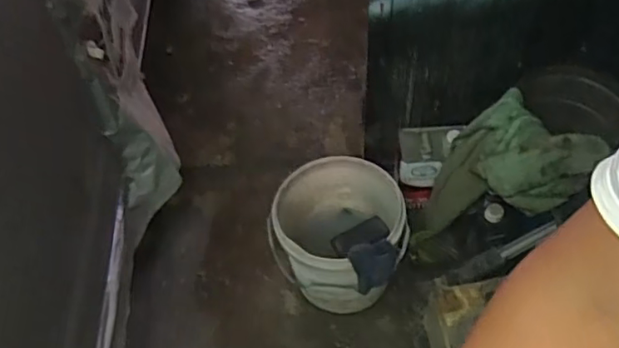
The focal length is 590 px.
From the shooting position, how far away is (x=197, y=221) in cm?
155.3

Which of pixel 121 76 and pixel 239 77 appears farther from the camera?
pixel 239 77

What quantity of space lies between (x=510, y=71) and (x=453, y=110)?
0.16 meters

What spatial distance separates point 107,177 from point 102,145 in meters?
0.13

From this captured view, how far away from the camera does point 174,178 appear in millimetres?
1467

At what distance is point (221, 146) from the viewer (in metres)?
1.77

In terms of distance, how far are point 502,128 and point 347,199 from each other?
41.0 cm

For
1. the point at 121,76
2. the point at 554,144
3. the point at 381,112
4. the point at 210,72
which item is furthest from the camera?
the point at 210,72

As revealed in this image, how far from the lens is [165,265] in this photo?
147.7 centimetres

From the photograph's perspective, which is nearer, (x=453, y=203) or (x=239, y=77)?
(x=453, y=203)

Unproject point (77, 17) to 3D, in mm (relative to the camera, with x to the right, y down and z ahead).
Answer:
(-423, -285, 1072)

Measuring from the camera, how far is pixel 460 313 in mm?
1228

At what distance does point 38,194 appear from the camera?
1.38 metres

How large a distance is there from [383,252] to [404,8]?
1.627ft

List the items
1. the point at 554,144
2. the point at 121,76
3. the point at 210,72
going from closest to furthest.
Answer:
the point at 554,144
the point at 121,76
the point at 210,72

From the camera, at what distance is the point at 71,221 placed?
145.6 cm

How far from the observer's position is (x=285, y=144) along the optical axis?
5.647ft

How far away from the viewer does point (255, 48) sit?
1.88 meters

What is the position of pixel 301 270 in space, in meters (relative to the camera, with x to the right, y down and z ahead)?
(-0.017, 0.208, 1.270)

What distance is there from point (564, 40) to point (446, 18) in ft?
0.98

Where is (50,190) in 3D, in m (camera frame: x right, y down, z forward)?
(-0.612, 0.038, 1.385)

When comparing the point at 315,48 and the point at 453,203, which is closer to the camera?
the point at 453,203

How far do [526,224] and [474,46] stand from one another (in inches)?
17.05
